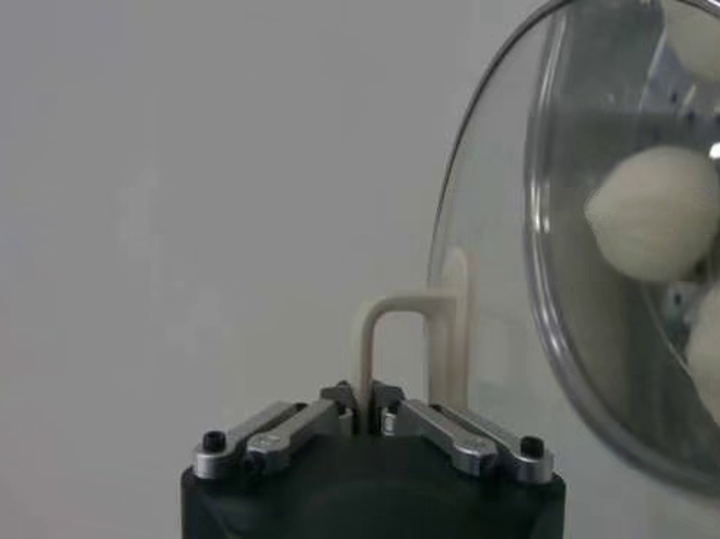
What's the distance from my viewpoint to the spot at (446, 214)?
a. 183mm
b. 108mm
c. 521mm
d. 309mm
c
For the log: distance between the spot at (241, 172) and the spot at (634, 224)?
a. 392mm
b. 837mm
a
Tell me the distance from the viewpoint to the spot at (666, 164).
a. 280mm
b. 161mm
a
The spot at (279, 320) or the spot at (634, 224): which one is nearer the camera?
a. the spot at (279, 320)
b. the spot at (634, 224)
b
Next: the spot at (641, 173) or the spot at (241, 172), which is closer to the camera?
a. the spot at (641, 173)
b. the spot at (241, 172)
a
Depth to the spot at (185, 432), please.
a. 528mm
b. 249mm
a
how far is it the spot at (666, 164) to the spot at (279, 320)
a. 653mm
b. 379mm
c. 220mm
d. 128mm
b
